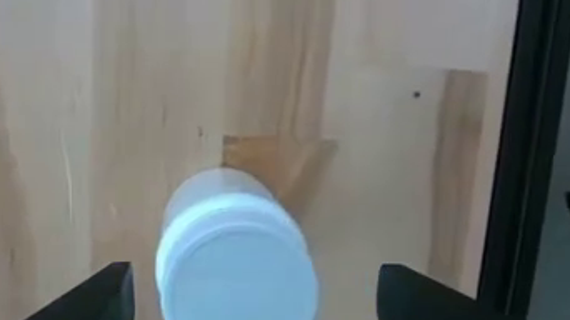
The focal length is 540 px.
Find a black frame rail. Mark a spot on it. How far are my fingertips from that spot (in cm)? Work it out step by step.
Where the fingertips would meet: pixel (259, 288), depth ≈ 11.0 cm
Black frame rail: pixel (522, 155), depth ≈ 19.0 cm
Forward = object depth - fingertip depth = 19.0 - 11.0 = 8.0 cm
Right of the fingertips ≈ 10.1 cm
Down from the fingertips ≈ -3.2 cm
Distance = sqrt(forward^2 + right^2 + down^2) = sqrt(8.0^2 + 10.1^2 + (-3.2)^2) = 13.3 cm
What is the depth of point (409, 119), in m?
0.185
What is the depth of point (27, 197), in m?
0.181
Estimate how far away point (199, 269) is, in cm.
11.8
